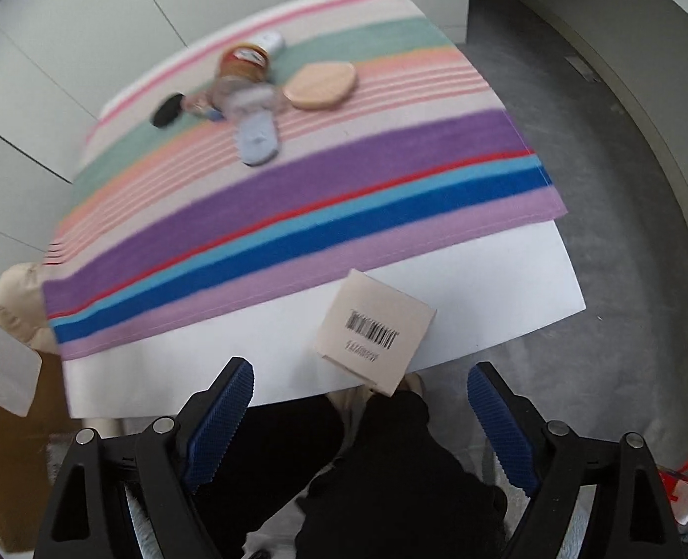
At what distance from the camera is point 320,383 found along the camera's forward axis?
0.202m

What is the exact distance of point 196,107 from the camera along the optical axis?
255 millimetres

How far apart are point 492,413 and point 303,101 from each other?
0.285 metres

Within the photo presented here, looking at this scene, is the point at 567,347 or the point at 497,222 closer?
the point at 497,222

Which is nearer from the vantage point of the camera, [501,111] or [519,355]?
[501,111]

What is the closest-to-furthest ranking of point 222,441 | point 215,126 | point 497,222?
point 222,441 → point 497,222 → point 215,126

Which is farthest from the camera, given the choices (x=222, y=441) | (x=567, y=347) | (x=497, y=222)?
(x=567, y=347)

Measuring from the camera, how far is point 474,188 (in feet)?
0.669

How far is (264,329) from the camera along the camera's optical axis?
0.724 ft

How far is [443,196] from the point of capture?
209 millimetres

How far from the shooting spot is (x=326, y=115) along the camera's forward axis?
0.824 feet

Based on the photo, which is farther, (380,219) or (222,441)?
(380,219)

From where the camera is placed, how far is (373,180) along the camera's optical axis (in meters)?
0.224

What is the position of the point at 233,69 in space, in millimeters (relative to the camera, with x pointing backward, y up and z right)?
(-237, 208, -112)

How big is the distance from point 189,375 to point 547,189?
12.96 inches

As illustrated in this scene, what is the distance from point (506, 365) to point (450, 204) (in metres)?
0.537

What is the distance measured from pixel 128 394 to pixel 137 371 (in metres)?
0.035

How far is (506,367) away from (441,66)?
60.1cm

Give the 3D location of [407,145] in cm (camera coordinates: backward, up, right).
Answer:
(-22.4, 10.7, 5.0)

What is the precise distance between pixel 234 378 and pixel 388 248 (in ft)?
0.473

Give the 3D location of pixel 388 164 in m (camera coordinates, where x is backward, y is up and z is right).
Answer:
(-0.224, 0.089, 0.034)

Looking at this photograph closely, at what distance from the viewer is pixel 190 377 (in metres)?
0.230

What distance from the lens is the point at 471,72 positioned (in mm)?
228
